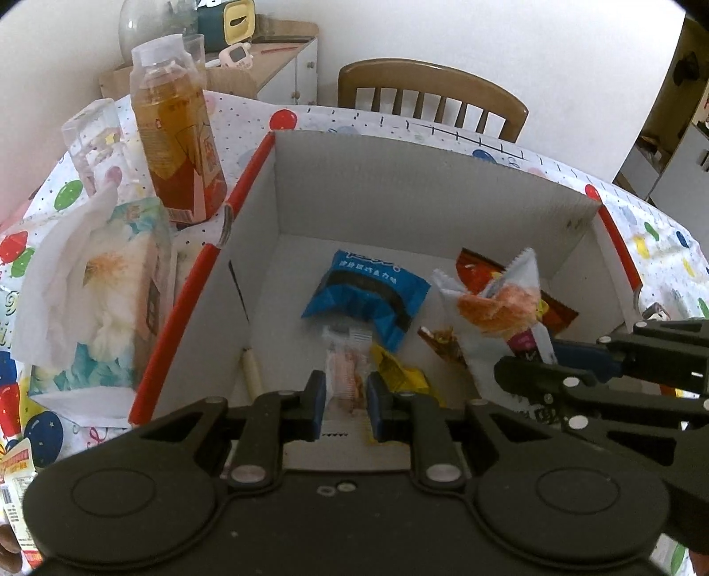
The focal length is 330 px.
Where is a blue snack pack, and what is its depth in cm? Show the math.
Location: (368, 297)
Opposite edges: (320, 280), (415, 317)
Size in pixels = √((415 − 320)² + (317 − 280)²) = 102 px
Physical size ≈ 7.1 cm
Depth = focal length × physical size ÷ size in pixels = 330 × 7.1 ÷ 102 = 23.0 cm
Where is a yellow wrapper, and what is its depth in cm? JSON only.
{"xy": [399, 372], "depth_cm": 18.6}
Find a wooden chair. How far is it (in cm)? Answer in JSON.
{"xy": [436, 79], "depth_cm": 60.4}
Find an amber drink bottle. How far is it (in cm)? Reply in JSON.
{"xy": [177, 133], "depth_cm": 21.5}
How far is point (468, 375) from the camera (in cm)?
22.7
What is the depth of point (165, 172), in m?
0.238
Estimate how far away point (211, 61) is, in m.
0.447
